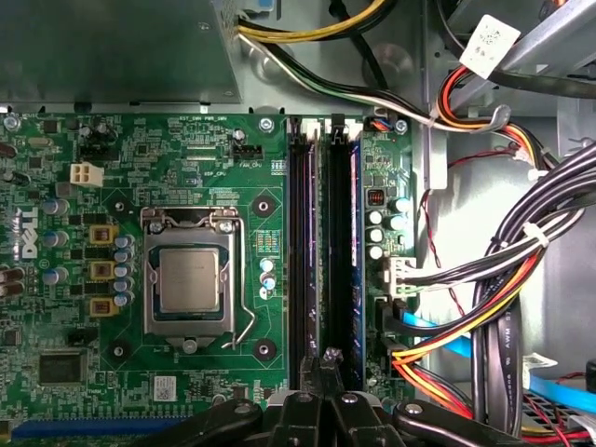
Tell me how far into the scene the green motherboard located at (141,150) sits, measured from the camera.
About 193 mm from the camera.
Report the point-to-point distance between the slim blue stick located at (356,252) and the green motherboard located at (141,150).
That's roughly 123 mm.
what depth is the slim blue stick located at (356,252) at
Maybe 177 mm.
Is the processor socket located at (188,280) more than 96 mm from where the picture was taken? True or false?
True.
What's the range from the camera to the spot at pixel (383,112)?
Roughly 198 mm from the viewpoint.
